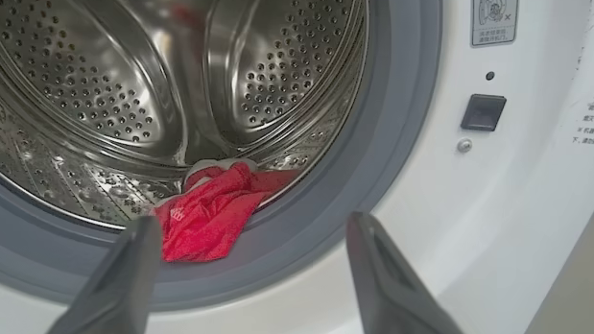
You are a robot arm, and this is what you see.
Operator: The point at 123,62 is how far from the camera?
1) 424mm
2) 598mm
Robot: 2
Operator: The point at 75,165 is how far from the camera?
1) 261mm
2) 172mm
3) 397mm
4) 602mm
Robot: 4
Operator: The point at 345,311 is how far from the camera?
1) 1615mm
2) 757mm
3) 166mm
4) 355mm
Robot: 4
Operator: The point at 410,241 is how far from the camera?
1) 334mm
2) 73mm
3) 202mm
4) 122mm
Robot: 1
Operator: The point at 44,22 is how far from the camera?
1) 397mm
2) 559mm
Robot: 2
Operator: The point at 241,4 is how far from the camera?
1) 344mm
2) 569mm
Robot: 2
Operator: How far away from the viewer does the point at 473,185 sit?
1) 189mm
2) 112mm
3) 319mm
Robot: 3
